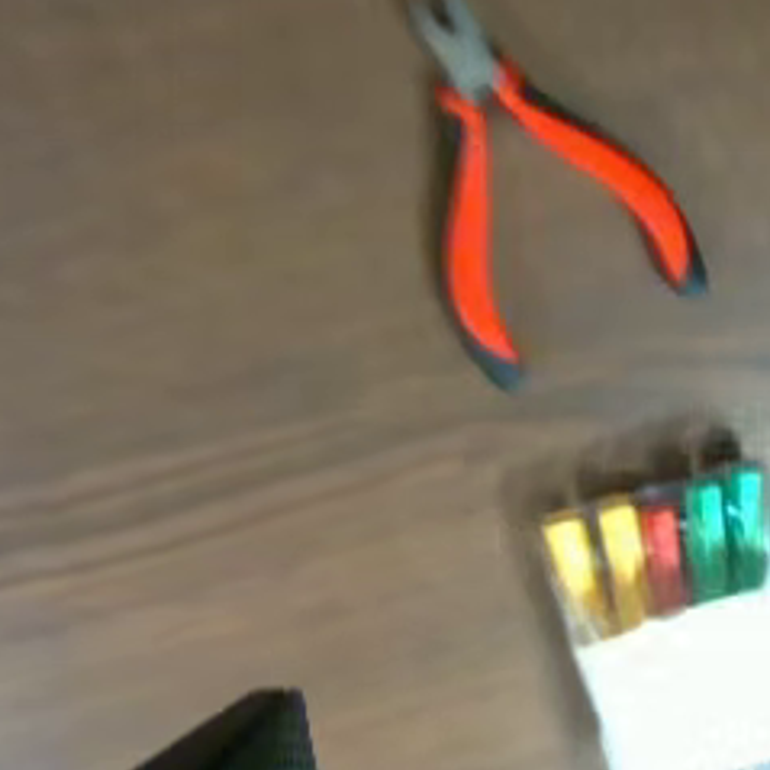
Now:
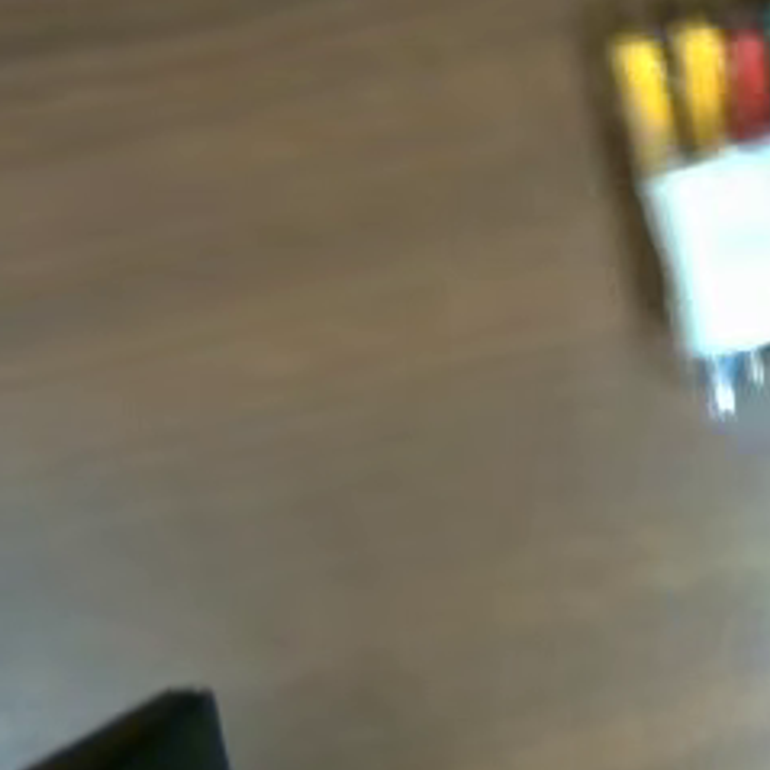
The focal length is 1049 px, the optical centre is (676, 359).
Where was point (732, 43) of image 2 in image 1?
[648, 527]
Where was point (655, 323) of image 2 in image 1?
[584, 745]
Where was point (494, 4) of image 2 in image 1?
[430, 481]
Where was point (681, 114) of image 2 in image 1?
[604, 582]
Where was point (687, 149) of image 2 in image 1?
[611, 615]
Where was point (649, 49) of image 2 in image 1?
[574, 530]
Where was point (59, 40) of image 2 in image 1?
[17, 536]
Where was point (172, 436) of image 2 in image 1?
out of view
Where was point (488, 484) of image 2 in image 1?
out of view
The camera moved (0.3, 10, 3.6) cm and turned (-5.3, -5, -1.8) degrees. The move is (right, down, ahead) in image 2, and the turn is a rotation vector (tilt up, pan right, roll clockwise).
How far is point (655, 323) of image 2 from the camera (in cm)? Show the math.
Match in image 1: (584, 745)
Lens distortion: small
Corrected for the turn = (584, 745) rotated by (5.3, 5, 1.8) degrees = (667, 635)
Parallax in y = 635 - 323 = 312 px
Pixels from centre = 635 - 359 = 276 px
Depth = (focal length * move down - pixels from centre * move ahead) / parallax = (1049 * 10 - 276 * 3.6) / 312 = (10490 - 993.6) / 312 = 9496.4 / 312 = 30.4 cm
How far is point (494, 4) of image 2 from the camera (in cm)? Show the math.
Match in image 1: (430, 481)
Lens distortion: small
Corrected for the turn = (430, 481) rotated by (5.3, 5, 1.8) degrees = (524, 376)
Parallax in y = 376 - 4 = 372 px
Pixels from centre = 376 - 359 = 17 px
Depth = (focal length * move down - pixels from centre * move ahead) / parallax = (1049 * 10 - 17 * 3.6) / 372 = (10490 - 61.2) / 372 = 10428.8 / 372 = 28.0 cm
